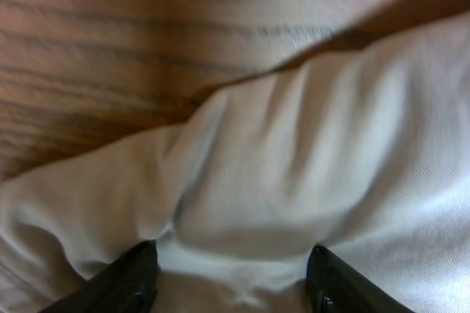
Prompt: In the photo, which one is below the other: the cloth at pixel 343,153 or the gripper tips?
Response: the gripper tips

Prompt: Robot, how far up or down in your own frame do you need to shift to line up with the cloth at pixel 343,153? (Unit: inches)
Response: up by 1.5 inches

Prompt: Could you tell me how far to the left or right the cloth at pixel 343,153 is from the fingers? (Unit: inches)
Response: right by 1.3 inches

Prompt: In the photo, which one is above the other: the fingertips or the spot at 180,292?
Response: the fingertips

